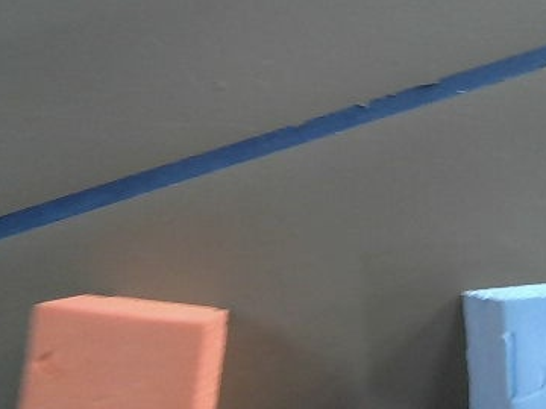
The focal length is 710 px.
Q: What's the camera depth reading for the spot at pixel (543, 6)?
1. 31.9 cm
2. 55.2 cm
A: 1
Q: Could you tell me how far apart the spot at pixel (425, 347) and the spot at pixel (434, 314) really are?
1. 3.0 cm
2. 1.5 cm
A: 2
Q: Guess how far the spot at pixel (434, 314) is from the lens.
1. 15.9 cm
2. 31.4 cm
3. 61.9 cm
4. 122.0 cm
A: 2
